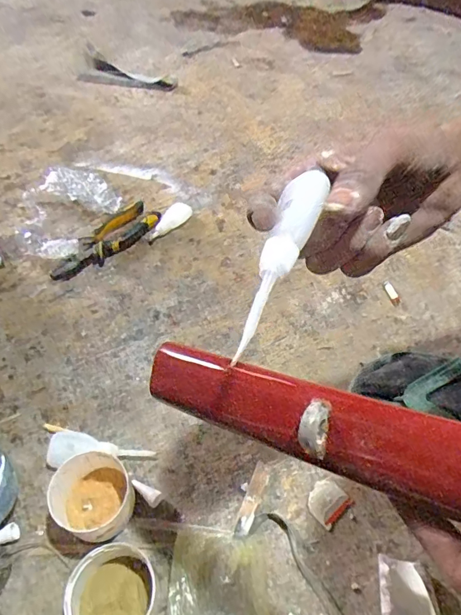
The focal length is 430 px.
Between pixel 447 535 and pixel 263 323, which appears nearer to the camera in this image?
pixel 447 535

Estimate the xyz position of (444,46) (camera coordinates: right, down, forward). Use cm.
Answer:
(56.9, -69.5, 113.1)

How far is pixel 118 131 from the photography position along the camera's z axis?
797mm

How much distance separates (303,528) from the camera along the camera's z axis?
1.277ft

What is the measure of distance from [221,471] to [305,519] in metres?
0.09

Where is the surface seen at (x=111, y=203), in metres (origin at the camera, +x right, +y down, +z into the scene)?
(-0.182, -0.159, 0.654)

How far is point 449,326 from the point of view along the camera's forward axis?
1.765 feet

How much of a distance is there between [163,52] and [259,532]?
103.8 cm

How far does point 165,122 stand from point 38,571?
729 mm

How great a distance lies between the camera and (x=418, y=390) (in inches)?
16.93

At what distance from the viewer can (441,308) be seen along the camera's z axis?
1.807 ft

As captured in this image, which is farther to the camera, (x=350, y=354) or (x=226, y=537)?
(x=350, y=354)

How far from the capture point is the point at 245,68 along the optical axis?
979mm

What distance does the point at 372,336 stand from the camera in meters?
0.52

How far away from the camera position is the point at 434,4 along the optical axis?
1271 mm

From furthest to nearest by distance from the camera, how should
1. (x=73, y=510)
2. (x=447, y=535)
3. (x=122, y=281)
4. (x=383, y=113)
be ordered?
1. (x=383, y=113)
2. (x=122, y=281)
3. (x=73, y=510)
4. (x=447, y=535)

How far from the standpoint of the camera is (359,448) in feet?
0.64

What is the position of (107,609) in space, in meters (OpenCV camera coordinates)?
(-0.099, 0.242, 0.341)

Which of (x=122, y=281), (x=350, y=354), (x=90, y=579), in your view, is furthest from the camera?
(x=122, y=281)

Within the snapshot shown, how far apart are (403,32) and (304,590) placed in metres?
1.36

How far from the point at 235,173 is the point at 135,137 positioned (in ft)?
0.67

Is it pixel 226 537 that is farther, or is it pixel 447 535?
pixel 226 537
